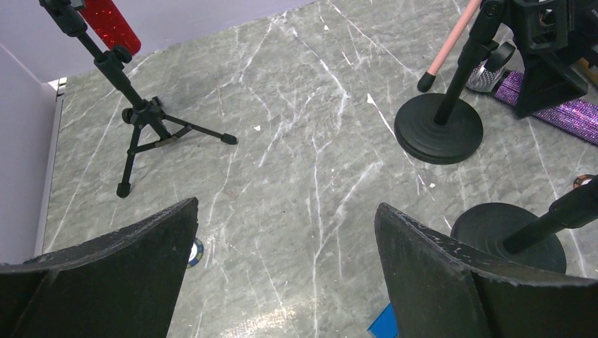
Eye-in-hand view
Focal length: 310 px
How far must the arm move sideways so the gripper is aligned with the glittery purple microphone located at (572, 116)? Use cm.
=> 35.0 right
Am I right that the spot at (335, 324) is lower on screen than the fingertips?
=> yes
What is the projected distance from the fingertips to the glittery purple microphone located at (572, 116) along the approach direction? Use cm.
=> 21.6
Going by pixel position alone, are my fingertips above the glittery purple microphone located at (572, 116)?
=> no
